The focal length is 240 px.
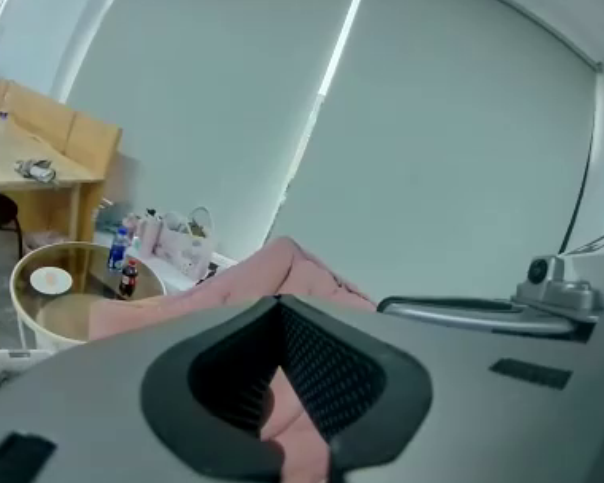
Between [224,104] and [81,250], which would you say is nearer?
[81,250]

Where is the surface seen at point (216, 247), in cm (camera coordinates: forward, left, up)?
(134.6, 48.6, -4.3)

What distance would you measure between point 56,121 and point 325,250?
71.37 inches

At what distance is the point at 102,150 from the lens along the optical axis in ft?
3.127

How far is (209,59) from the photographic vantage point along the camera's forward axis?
1010 mm

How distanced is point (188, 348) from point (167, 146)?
1.430 metres

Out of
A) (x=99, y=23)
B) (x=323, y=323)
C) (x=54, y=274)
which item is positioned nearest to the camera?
(x=323, y=323)

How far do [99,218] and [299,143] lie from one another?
1.233 meters

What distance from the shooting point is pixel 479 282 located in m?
1.229

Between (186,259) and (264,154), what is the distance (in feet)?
2.264

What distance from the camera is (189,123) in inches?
44.22

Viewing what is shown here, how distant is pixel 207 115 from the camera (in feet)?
3.643

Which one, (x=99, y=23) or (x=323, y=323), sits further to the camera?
(x=99, y=23)

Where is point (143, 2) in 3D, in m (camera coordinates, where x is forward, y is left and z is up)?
(0.861, 1.024, 1.525)

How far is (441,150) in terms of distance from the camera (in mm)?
1058

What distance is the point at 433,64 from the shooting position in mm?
944

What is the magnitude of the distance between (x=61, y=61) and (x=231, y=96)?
1.336 metres

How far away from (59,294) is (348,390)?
1002 millimetres

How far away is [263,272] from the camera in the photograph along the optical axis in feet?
2.834

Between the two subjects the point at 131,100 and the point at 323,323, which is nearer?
the point at 323,323

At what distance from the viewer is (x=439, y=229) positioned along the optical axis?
116.2cm

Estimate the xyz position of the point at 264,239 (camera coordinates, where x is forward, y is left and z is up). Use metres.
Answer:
(1.324, 0.204, 0.010)

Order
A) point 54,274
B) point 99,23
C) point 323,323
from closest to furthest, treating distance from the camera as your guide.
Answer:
1. point 323,323
2. point 54,274
3. point 99,23
